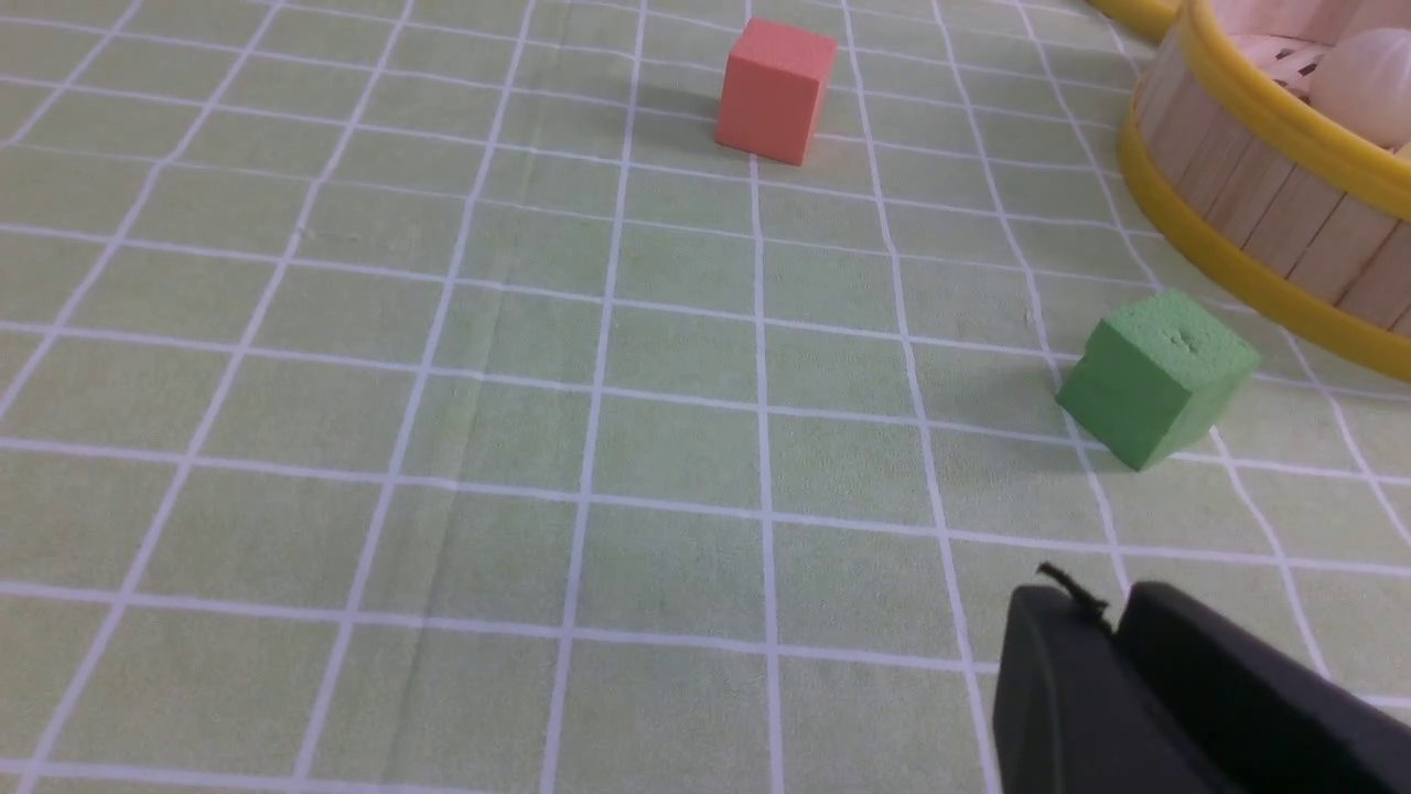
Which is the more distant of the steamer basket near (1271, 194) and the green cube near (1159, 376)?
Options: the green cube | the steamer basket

the steamer basket

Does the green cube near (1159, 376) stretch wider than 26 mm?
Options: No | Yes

Yes

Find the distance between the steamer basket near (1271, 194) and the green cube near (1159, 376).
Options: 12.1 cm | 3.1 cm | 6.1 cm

12.1 cm

